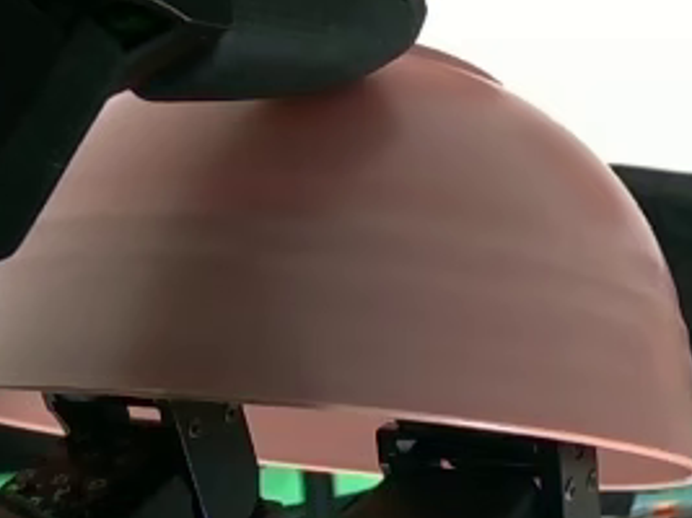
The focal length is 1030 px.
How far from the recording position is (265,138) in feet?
0.397

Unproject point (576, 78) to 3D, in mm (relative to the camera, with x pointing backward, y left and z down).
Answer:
(-468, -105, -82)

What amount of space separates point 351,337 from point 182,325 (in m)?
0.018

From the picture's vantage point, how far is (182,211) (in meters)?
0.116

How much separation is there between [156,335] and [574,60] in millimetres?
373

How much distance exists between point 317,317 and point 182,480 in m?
0.029

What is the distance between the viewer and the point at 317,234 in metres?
0.114

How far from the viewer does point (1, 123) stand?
8.0 centimetres

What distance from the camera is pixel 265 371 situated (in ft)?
0.349

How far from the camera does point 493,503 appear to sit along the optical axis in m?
0.125

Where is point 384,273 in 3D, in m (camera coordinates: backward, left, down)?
(-0.114, -0.004, 0.002)

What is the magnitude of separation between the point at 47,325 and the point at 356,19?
0.156 feet

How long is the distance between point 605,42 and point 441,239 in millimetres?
349

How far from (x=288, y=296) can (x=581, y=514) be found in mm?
55

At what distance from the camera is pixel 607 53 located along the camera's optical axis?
448 millimetres

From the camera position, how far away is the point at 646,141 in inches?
21.42

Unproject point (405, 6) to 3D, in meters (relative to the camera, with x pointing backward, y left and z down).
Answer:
(-0.125, -0.007, -0.030)

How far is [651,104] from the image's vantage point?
0.503m
